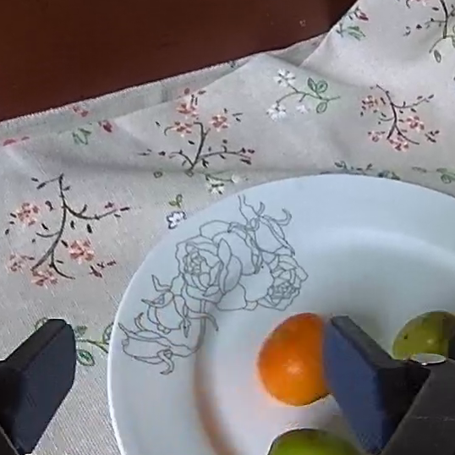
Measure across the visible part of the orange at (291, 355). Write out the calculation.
Physical size ≈ 3.1 cm
Endpoints: (288, 318), (295, 405)
Size in the image = √((295 − 288)² + (405 − 318)²) = 87 px
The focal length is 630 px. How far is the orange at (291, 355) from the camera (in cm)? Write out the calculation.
Depth = focal length × physical size / size in the image = 630 × 3.1 / 87 = 22.4 cm
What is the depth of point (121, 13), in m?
0.302
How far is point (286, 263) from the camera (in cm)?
26.2
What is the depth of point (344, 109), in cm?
34.1
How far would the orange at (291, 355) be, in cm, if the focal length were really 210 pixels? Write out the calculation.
Depth = focal length × physical size / size in the image = 210 × 3.1 / 87 = 7.5 cm
